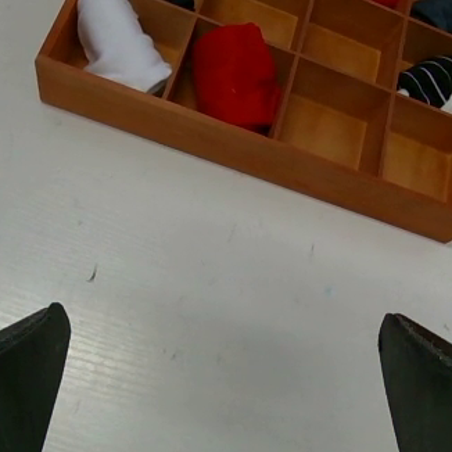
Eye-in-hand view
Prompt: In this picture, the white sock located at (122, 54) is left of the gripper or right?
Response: Left

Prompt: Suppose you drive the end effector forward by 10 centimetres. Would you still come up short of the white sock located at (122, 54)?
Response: Yes

